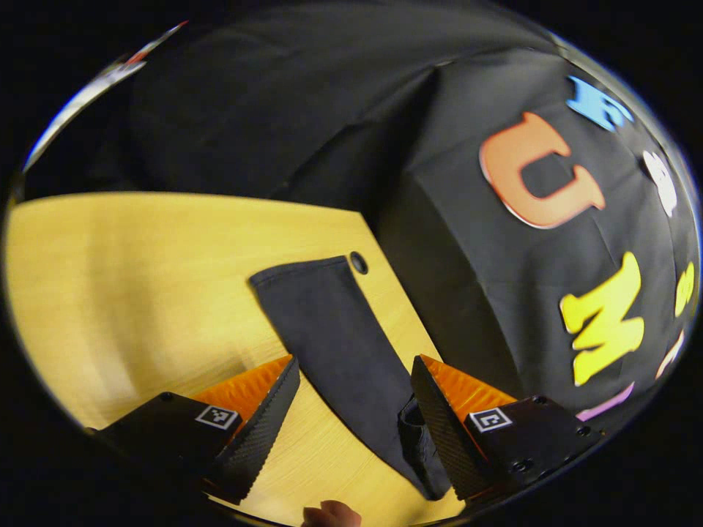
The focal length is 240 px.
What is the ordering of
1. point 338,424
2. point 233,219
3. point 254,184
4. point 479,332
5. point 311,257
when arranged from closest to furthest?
point 338,424, point 233,219, point 311,257, point 479,332, point 254,184

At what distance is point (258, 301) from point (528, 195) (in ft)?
1.82

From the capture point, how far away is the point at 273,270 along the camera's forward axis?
0.865ft

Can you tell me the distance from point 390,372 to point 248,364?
0.739 ft

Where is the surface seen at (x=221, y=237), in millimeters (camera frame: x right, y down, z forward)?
(-149, -34, 239)

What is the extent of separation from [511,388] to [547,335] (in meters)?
0.21

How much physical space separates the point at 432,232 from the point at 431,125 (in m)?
0.30

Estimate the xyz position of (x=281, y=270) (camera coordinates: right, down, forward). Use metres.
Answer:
(-0.084, 0.009, 0.273)

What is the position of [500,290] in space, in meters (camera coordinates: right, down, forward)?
(0.333, 0.069, 0.447)

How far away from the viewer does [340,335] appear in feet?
0.95

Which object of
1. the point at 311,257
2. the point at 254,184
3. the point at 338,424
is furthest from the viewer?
the point at 254,184

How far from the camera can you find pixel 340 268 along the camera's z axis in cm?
37.4

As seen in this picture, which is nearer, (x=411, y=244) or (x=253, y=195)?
(x=411, y=244)

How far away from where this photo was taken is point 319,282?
0.32 meters

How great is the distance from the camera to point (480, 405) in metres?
0.07

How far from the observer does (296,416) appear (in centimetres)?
17.8

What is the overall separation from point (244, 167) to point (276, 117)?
18.0 centimetres

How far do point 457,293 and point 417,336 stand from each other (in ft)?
0.48

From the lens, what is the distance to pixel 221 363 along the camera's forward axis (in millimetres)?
162

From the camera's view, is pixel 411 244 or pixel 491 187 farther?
pixel 411 244

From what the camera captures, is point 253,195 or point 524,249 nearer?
point 524,249

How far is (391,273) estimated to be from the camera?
55.1 centimetres

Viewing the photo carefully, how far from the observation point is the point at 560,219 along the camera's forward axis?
1.172 feet
